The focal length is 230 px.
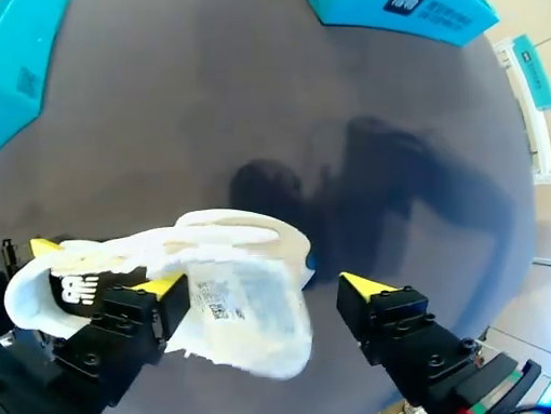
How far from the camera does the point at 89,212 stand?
0.19 m

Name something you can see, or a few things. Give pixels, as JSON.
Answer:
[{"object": "raised tongue", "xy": [250, 318]}]

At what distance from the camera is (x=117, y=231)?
19.5 cm

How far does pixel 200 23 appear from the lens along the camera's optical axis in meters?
0.20

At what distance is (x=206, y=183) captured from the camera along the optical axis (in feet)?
0.68

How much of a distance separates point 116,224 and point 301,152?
0.679ft

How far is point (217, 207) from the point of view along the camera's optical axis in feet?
0.69

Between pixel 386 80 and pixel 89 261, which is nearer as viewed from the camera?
pixel 89 261

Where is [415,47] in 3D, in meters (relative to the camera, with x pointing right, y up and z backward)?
(0.229, 0.249, -0.244)

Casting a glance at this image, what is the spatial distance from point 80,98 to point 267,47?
0.24 m

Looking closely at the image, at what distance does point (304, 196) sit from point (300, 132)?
0.06m

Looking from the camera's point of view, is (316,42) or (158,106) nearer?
(158,106)

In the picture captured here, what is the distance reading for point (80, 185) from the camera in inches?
7.27

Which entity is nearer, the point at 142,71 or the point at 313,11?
the point at 142,71

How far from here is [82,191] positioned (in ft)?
0.61

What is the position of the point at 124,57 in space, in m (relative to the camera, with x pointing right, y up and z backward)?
(-0.180, 0.177, -0.184)

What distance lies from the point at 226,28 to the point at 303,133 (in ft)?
0.52

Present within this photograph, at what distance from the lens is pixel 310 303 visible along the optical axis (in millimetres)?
228
